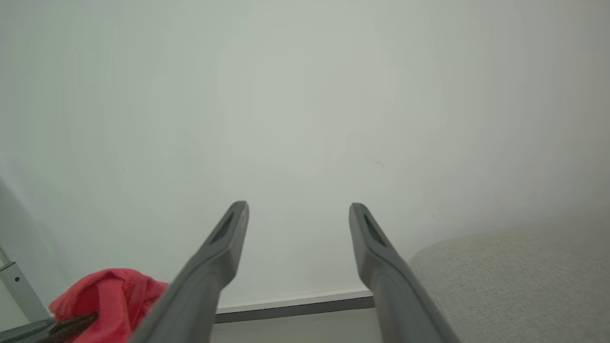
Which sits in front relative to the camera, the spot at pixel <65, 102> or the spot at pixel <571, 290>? The spot at pixel <571, 290>
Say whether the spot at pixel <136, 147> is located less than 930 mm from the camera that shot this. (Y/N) Y
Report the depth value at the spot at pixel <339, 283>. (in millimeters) 711 mm
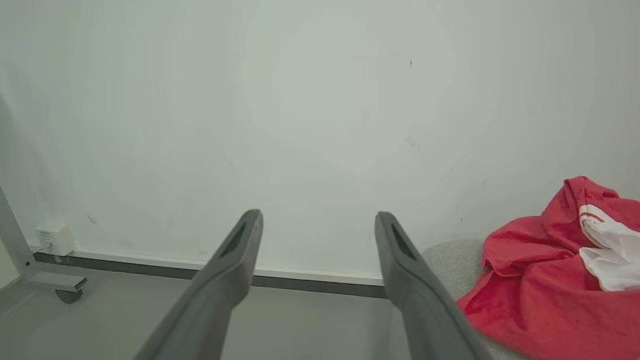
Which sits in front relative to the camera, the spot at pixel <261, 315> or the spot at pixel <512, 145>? The spot at pixel <512, 145>
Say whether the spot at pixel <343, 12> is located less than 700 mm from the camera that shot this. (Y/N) Y
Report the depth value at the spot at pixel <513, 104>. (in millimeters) 557 mm
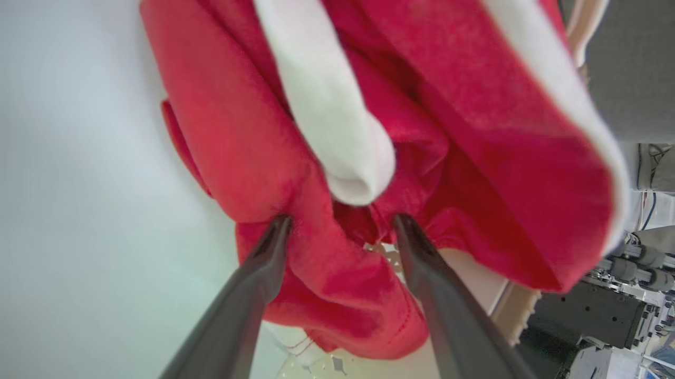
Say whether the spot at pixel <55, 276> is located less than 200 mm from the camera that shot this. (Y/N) Y
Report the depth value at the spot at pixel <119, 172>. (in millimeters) 121 mm
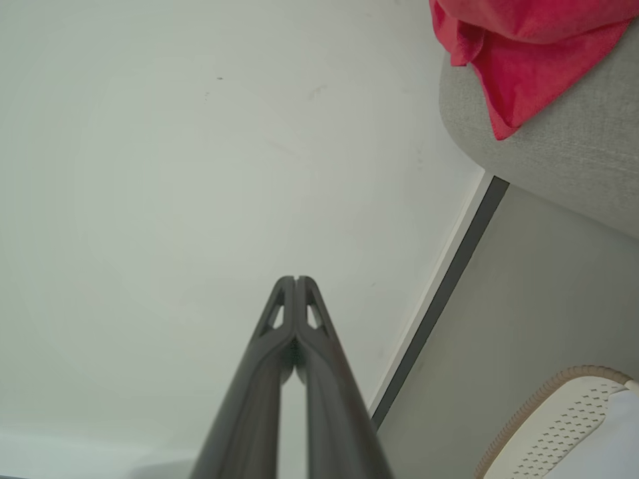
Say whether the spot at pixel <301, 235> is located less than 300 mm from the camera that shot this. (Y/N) N
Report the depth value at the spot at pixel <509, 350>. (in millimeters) 605 mm
